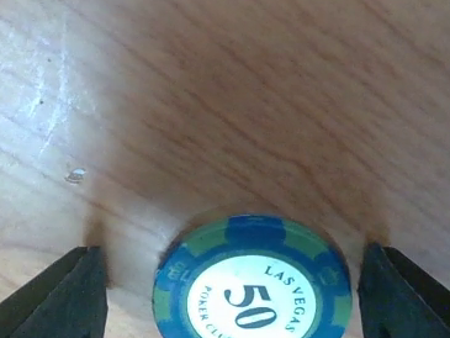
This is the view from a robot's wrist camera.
The gap from the gripper tips to the poker chip at (252,300) is around 7 millimeters.
